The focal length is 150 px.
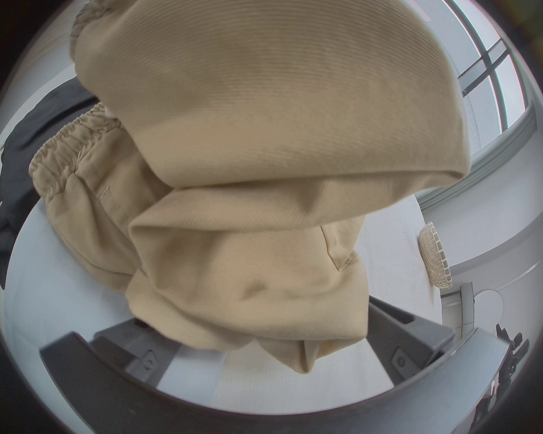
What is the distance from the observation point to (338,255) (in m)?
0.096

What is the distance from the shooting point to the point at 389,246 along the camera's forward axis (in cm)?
24.9

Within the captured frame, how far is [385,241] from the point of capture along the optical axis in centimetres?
24.7

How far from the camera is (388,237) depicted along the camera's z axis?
0.854 ft

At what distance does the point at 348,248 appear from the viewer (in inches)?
3.90

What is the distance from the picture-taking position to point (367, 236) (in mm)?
215

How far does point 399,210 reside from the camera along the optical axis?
38.4cm

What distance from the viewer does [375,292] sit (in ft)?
0.573
